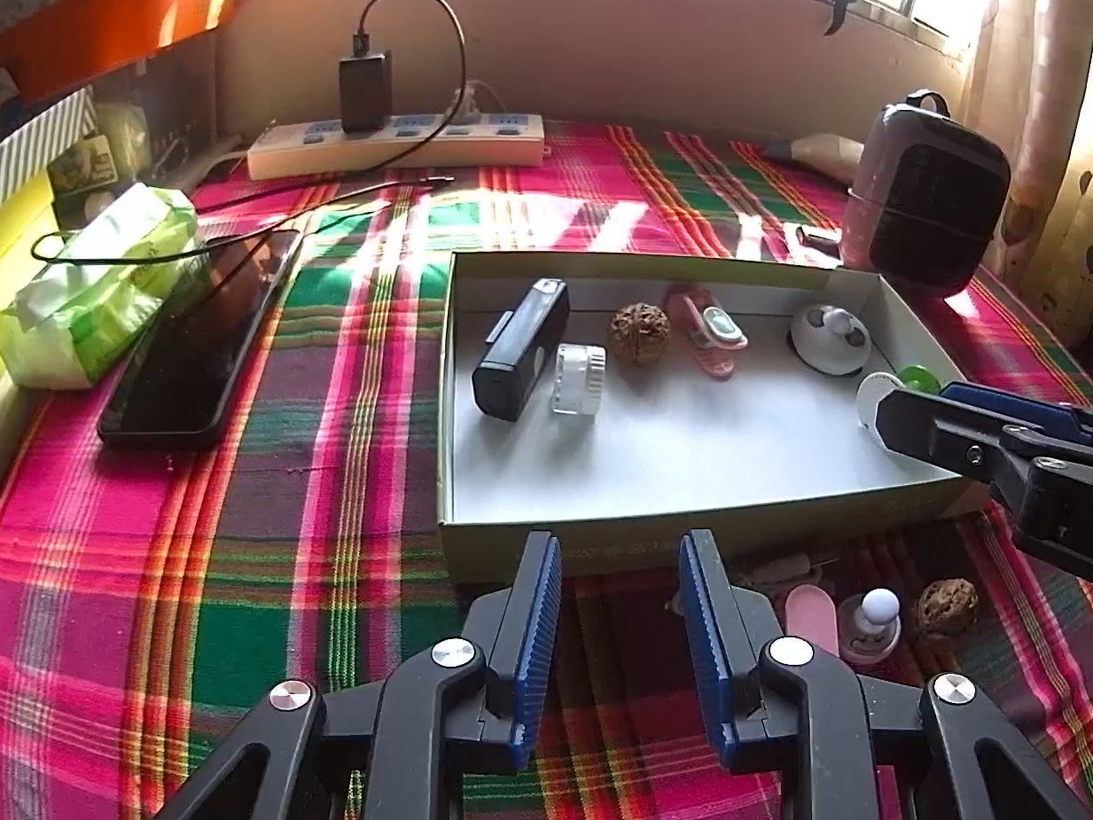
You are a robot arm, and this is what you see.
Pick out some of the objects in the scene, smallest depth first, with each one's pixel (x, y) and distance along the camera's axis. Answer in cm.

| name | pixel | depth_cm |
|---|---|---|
| small white bottle | [870, 625] | 15.4 |
| black smartphone | [175, 388] | 18.5 |
| black rectangular device | [526, 337] | 20.9 |
| shallow cardboard box | [777, 452] | 22.6 |
| pink hair clip | [713, 337] | 24.3 |
| black power adapter | [365, 77] | 33.9 |
| white power strip | [496, 139] | 38.4 |

